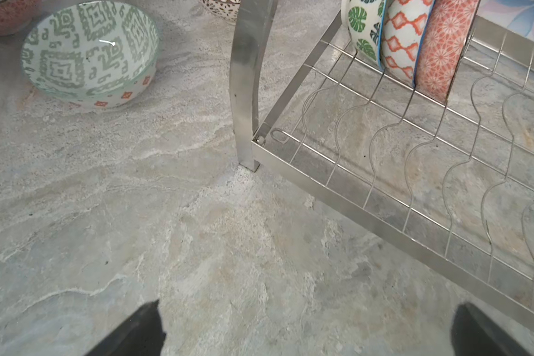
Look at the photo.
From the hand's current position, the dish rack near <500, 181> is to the right.
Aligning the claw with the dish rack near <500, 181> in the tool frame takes 8.7 inches right and 4.2 inches down.
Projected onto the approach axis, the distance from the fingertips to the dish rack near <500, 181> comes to 8.9 inches.
